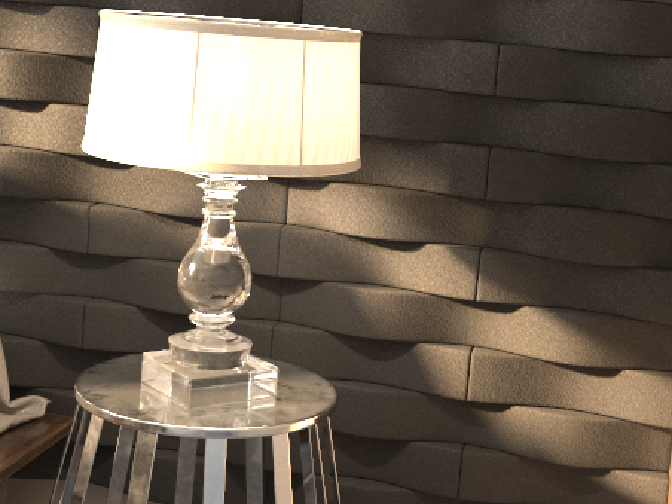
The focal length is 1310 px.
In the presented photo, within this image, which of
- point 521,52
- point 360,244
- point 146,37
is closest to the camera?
point 146,37

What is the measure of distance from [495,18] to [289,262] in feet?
2.06

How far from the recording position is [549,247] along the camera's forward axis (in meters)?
2.49

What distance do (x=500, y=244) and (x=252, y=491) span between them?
0.68 metres

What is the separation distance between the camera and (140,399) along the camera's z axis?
7.19 ft

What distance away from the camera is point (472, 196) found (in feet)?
8.21

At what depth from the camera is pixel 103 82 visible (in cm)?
206

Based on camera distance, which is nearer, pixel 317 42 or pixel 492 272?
pixel 317 42

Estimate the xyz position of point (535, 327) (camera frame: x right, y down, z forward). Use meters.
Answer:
(0.39, 0.15, 2.53)

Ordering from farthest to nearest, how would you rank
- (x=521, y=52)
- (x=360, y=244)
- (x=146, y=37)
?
1. (x=360, y=244)
2. (x=521, y=52)
3. (x=146, y=37)

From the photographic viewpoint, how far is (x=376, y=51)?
2.53 meters

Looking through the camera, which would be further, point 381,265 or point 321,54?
point 381,265

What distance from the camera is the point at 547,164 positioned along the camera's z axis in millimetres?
2478

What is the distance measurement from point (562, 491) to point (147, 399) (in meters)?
0.89

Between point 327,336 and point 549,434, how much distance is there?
1.56ft

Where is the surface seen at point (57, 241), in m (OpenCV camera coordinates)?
(-0.57, -0.02, 2.71)

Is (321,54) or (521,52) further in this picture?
(521,52)

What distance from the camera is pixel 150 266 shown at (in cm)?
267

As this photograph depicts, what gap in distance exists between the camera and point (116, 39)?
79.9 inches

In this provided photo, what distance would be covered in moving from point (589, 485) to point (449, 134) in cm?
74

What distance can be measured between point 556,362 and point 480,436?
0.23 meters

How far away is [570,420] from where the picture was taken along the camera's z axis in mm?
2526

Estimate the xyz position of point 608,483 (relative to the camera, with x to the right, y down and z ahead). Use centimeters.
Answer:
(53, 45, 256)
